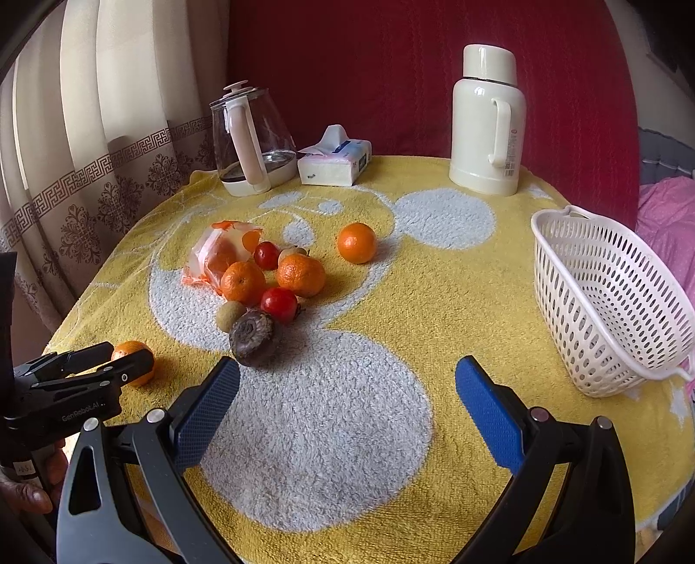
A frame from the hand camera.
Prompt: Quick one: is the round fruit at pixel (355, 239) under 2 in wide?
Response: Yes

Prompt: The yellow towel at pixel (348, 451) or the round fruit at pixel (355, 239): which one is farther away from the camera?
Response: The round fruit

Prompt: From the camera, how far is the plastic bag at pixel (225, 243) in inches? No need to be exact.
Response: Approx. 9 in

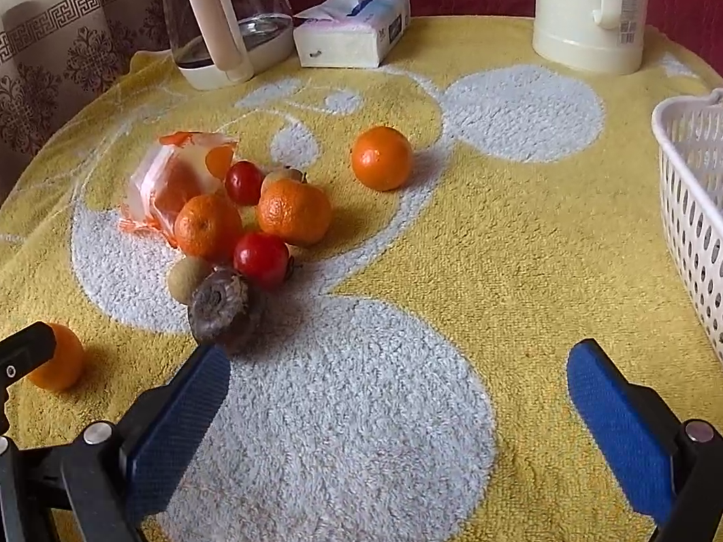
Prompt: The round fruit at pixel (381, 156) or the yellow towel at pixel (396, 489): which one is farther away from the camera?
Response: The round fruit

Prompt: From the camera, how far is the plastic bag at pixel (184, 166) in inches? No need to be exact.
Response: Approx. 9 in

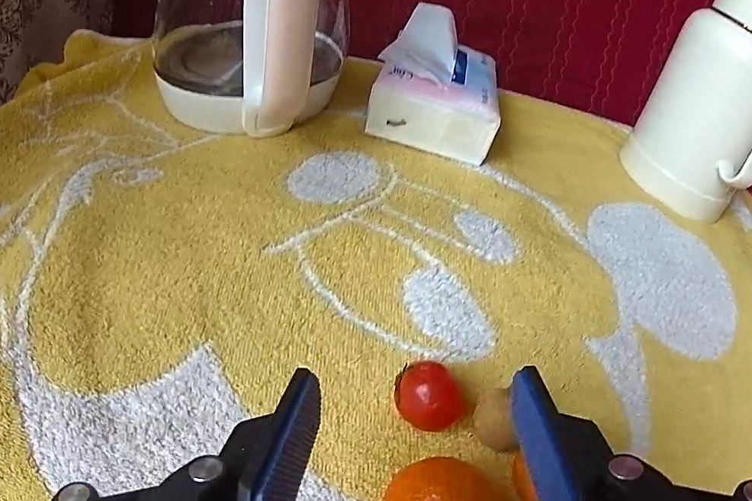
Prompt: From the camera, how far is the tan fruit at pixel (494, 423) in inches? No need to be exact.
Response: Approx. 7 in

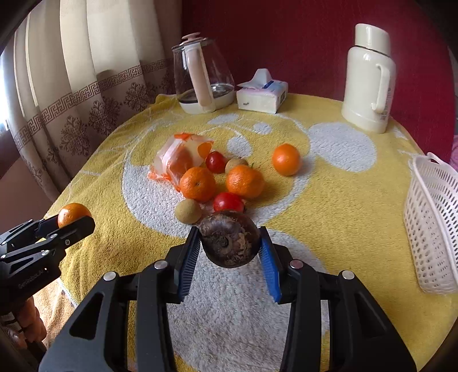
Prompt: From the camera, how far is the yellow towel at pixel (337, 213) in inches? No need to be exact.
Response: Approx. 6 in

